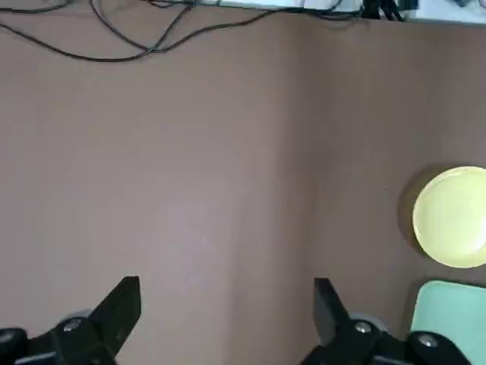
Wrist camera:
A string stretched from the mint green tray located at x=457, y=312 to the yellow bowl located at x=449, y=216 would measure 187 millimetres.
